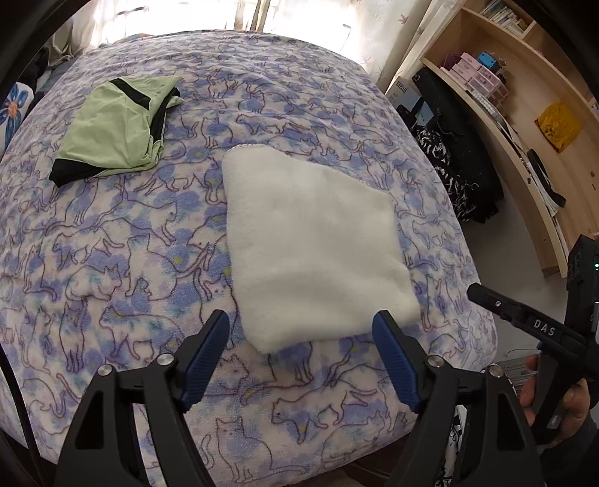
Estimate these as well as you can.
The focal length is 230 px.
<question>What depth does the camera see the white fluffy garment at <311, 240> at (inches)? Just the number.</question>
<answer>12</answer>
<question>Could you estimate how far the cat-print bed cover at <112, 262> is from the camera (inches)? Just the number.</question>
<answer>10</answer>
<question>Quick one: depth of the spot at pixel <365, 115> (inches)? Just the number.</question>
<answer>23</answer>
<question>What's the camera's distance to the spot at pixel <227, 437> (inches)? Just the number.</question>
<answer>8</answer>
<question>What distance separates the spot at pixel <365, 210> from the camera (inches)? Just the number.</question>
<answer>15</answer>
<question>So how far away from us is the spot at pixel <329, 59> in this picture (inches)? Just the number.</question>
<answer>29</answer>
